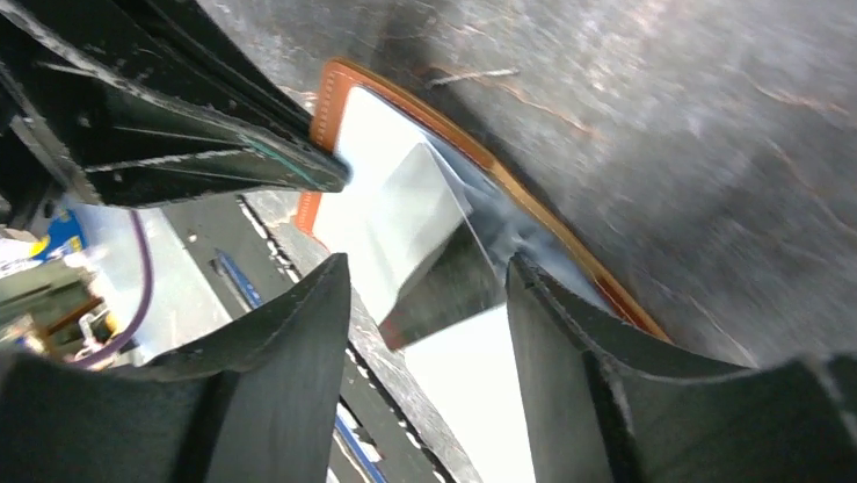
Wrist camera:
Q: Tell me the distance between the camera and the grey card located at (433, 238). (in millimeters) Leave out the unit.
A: 164
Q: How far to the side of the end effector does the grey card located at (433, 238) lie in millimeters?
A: right: 1
